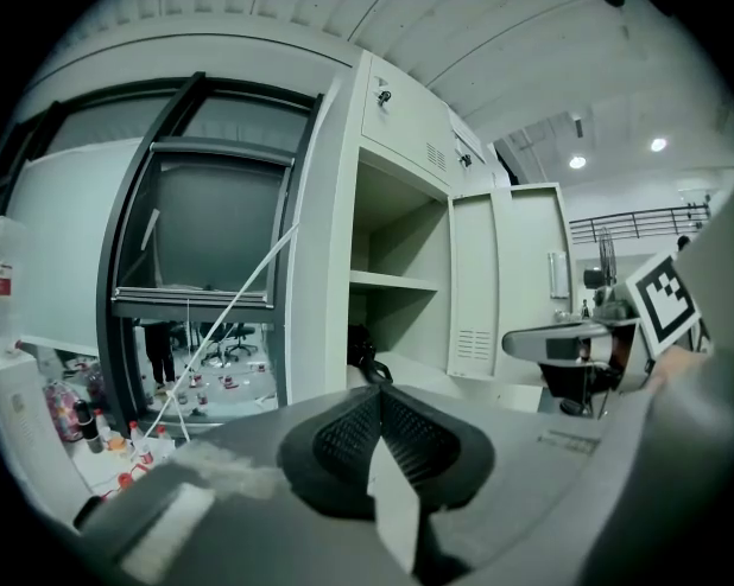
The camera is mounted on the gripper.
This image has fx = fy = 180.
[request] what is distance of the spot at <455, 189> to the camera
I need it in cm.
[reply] About 38.4 centimetres.
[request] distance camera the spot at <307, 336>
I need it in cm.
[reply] About 26.4 centimetres.
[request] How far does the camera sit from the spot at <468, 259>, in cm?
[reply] About 35.3 centimetres.
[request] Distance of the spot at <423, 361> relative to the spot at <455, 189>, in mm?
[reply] About 451 millimetres.
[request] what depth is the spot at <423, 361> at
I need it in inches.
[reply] About 17.3 inches.
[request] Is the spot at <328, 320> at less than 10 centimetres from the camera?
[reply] No.
